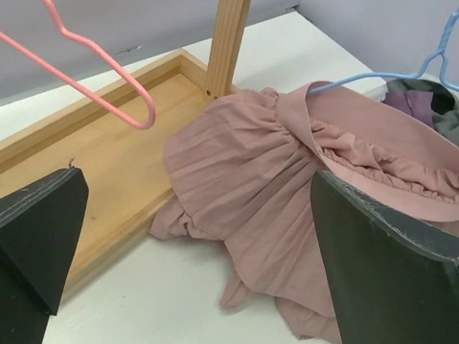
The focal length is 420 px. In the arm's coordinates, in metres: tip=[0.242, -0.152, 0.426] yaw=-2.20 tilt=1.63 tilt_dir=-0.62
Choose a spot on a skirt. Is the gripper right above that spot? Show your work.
Skirt: at (278, 165)
Going straight down, the gripper lands: below the picture
Error right in the picture ≈ 0.102 m
Error up in the picture ≈ 0.174 m
Picture right, in the arm's axes = (cos(yaw), sin(yaw)) = (cos(-2.20), sin(-2.20)) = (-0.589, -0.808)
Picture up, in the arm's axes = (-sin(yaw), cos(yaw)) = (0.808, -0.589)
Move = error right · picture right + error up · picture up = 0.102 · (-0.589, -0.808) + 0.174 · (0.808, -0.589) = (0.081, -0.185) m
New position = tip + move = (0.242, -0.152) + (0.081, -0.185) = (0.323, -0.337) m
Distance to move = √(0.081² + (-0.185)²) = 0.202 m
Lined up (within 0.02 m)? 0.202 ≥ 0.02, so no
